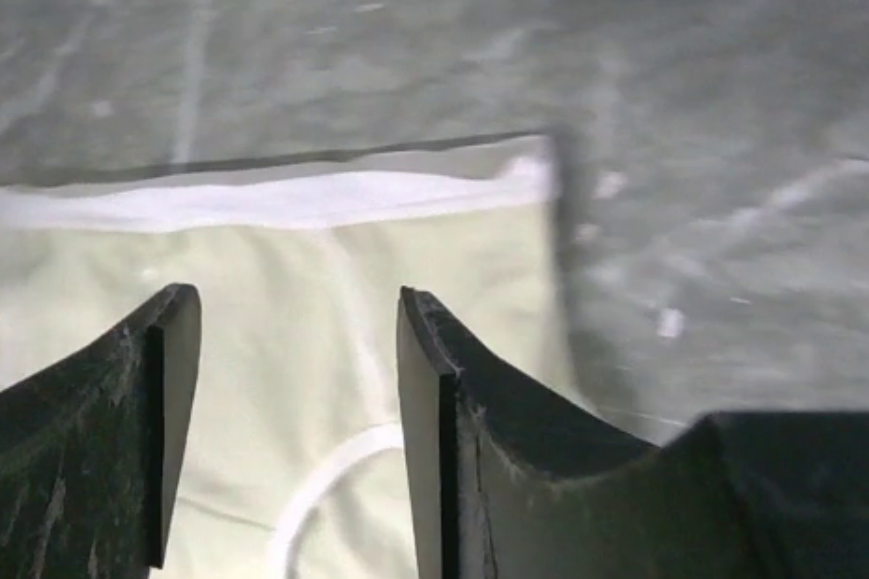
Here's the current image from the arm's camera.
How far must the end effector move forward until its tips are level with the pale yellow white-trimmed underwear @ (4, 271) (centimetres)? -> About 10.0 cm
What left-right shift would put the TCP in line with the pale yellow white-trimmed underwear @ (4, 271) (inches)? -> Left by 4.8 in
